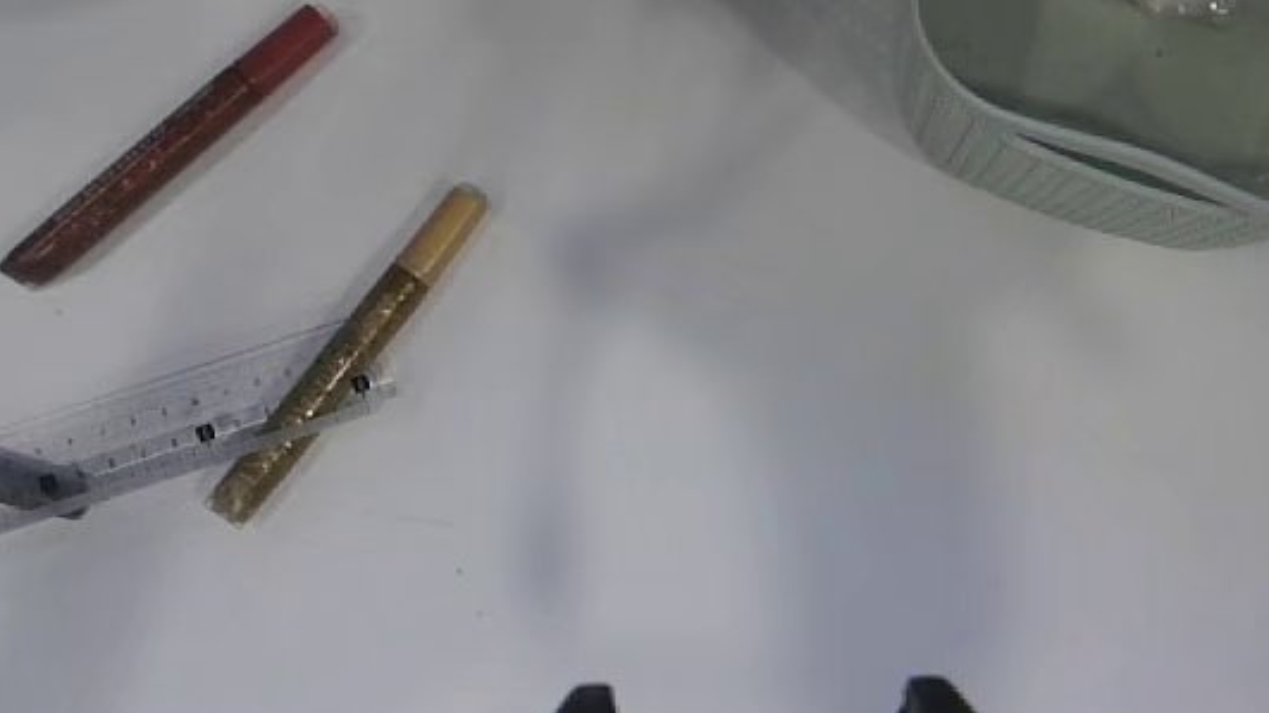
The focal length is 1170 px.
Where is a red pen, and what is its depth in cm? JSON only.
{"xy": [170, 144], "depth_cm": 38.3}
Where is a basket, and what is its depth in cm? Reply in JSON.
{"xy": [1141, 158], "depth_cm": 30.6}
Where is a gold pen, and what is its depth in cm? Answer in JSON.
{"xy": [349, 349], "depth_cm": 37.7}
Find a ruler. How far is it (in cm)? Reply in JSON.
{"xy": [175, 420], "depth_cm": 38.2}
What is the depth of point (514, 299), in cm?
39.3
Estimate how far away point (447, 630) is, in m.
0.384
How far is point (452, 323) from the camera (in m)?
0.391
